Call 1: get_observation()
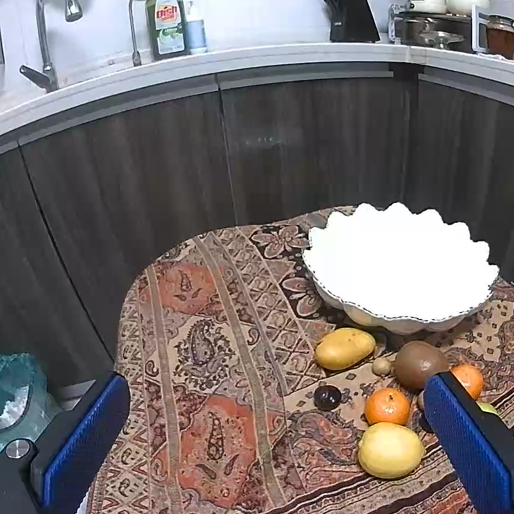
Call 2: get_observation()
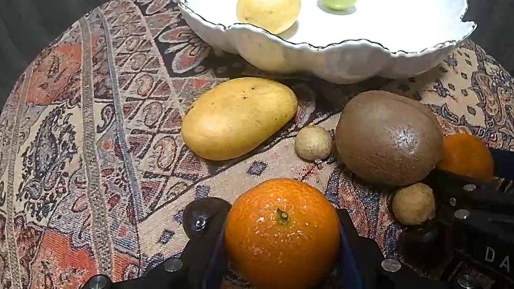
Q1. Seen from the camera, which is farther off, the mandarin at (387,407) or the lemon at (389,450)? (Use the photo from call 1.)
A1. The mandarin is more distant.

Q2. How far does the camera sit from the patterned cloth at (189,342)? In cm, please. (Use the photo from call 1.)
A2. It's about 45.9cm away.

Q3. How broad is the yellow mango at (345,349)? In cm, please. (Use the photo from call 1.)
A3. About 5.0cm across.

